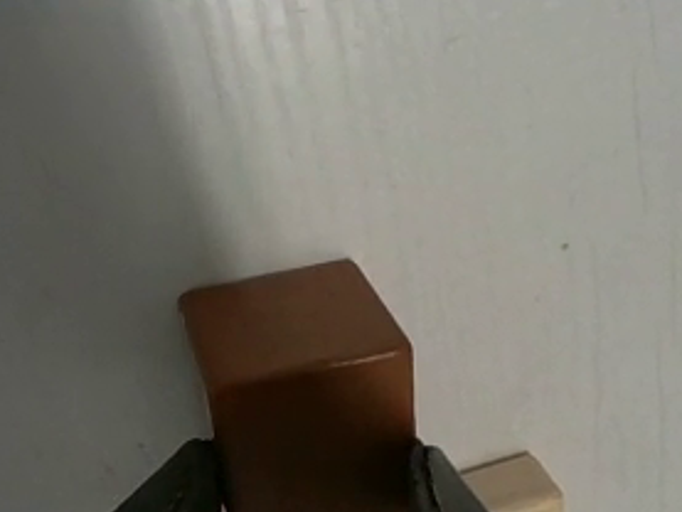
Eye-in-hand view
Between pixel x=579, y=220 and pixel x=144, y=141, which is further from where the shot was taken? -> Pixel x=579, y=220.
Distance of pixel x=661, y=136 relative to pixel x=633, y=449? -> 69 millimetres.
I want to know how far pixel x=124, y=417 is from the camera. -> 160 millimetres.
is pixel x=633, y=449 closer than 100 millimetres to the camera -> No.
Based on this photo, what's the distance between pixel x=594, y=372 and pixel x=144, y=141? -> 98 millimetres.
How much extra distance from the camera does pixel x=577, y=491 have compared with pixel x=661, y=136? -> 32 millimetres.
